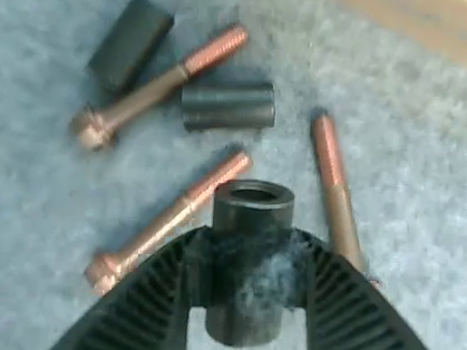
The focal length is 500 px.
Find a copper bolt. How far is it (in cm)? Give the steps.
Pixel: (96, 127)
Edges: (78, 136), (239, 48)
Size in the image = sqrt((239 - 78)^2 + (136 - 48)^2) = 183 px
True size: about 6.8 cm
Depth = focal length * true size / size in the image = 500 * 6.8 / 183 = 18.6 cm
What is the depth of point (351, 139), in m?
0.200
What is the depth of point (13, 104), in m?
0.197
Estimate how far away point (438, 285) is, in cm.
19.8
